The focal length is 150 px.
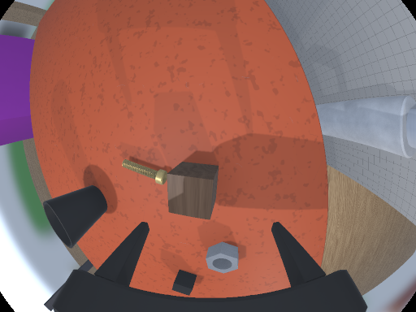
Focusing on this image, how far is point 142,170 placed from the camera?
0.509 ft

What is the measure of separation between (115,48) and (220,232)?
268 mm

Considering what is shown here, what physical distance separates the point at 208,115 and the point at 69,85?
0.815 ft

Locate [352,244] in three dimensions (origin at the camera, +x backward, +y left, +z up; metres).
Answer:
(-0.963, -1.610, -0.979)

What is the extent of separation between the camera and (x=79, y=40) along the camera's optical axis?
145 mm

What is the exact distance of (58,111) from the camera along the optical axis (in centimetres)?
18.3

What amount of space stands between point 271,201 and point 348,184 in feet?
4.29

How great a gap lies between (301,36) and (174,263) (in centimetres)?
83.0

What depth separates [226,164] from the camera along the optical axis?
150 millimetres

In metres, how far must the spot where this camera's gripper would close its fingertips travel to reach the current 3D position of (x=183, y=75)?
0.14

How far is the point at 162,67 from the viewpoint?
0.14 m

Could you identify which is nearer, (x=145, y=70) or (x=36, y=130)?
(x=145, y=70)

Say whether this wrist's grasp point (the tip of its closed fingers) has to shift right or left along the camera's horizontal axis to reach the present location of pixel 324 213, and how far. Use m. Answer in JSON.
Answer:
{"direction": "right", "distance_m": 0.140}

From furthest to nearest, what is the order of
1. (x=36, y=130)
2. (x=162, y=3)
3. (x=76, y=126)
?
1. (x=36, y=130)
2. (x=76, y=126)
3. (x=162, y=3)

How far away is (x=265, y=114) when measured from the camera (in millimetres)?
133

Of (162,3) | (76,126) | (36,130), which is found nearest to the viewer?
(162,3)

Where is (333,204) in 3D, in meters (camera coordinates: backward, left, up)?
(-0.932, -1.032, -0.397)

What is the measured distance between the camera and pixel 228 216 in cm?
16.3

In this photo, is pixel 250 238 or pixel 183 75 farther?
pixel 250 238

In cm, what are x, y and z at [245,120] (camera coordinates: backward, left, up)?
(-13.7, -3.5, 3.3)

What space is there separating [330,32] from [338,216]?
4.515ft

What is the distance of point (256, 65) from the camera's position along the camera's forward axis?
12.3 centimetres

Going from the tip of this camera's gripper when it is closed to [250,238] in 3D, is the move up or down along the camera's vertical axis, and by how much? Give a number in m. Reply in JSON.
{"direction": "down", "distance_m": 0.042}

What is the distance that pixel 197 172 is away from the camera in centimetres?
12.8

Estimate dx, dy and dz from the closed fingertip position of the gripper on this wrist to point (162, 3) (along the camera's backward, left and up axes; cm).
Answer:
(-0.4, 5.7, 24.6)

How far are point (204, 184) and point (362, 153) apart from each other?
55.9 cm
